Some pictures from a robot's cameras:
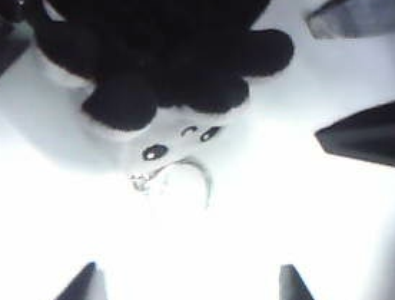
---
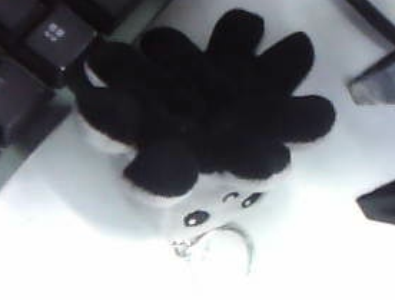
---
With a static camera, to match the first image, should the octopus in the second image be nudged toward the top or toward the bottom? toward the top
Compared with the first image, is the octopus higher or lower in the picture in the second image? lower
